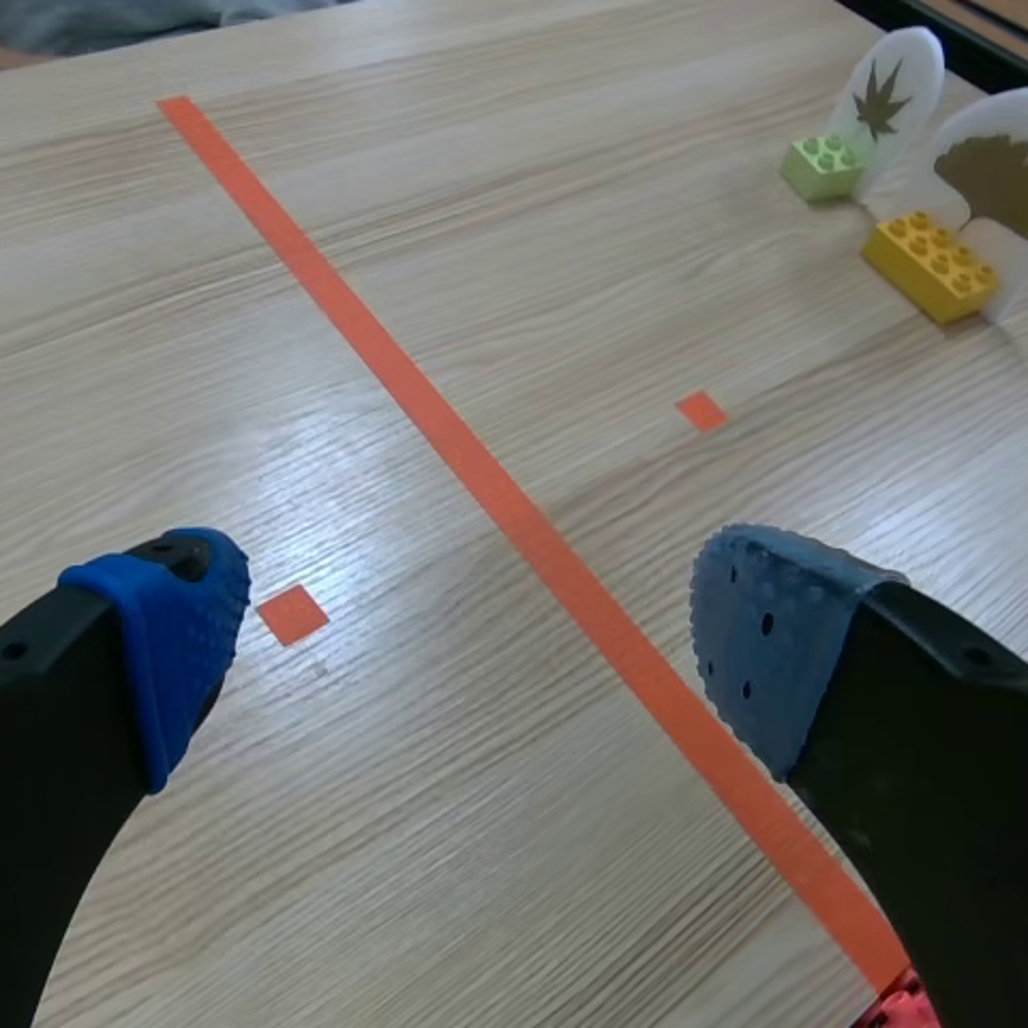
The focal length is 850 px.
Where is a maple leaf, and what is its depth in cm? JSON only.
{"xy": [881, 101], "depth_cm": 43.8}
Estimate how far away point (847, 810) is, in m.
0.10
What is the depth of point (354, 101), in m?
0.47
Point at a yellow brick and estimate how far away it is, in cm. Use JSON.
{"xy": [930, 262], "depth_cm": 42.4}
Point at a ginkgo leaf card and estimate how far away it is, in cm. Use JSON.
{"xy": [1011, 191], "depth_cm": 39.6}
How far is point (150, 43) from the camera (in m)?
0.48
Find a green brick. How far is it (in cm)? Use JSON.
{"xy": [823, 163], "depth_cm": 45.4}
